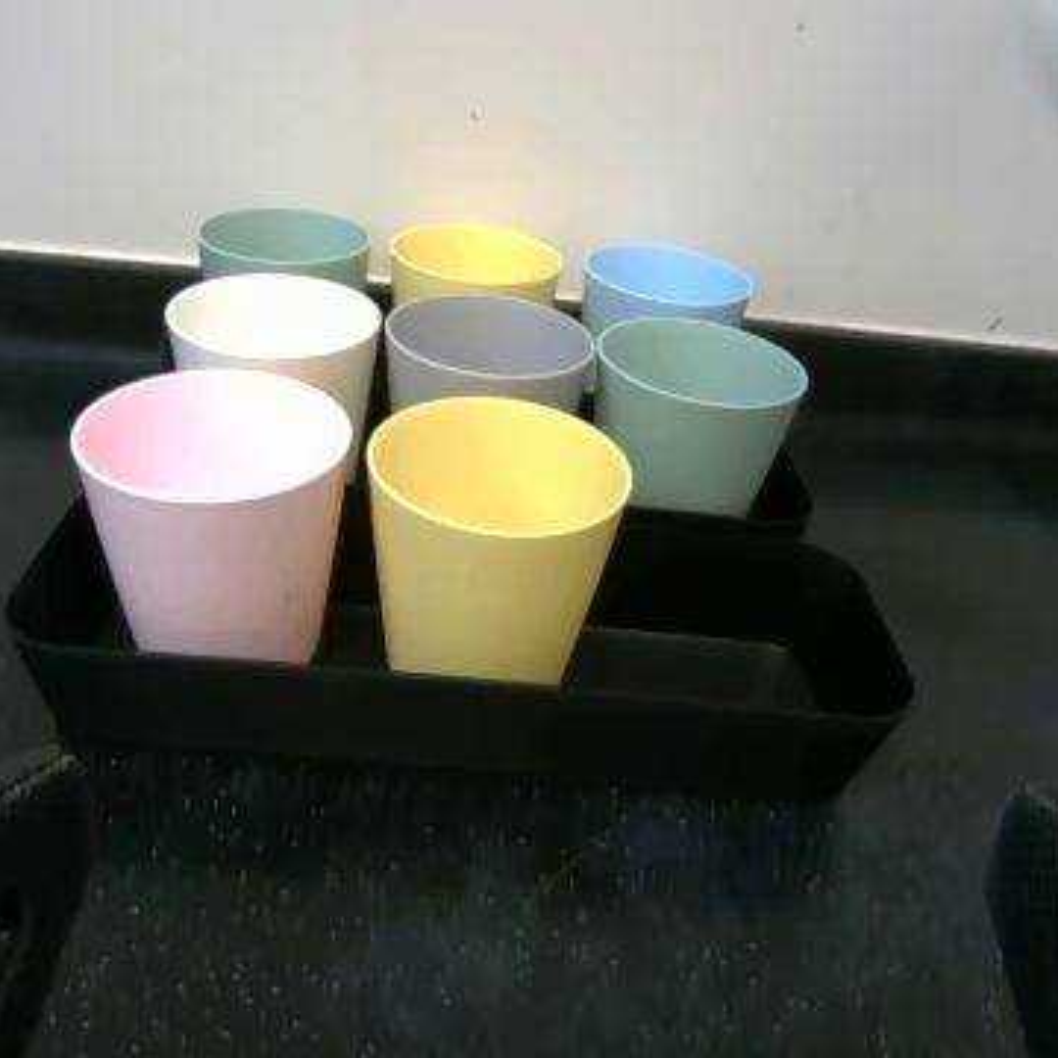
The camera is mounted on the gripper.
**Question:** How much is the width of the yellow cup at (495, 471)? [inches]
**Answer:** roughly 2.5 inches

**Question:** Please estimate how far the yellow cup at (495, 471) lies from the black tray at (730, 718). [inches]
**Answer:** roughly 4.1 inches

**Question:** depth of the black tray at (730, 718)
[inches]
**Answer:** roughly 10.4 inches

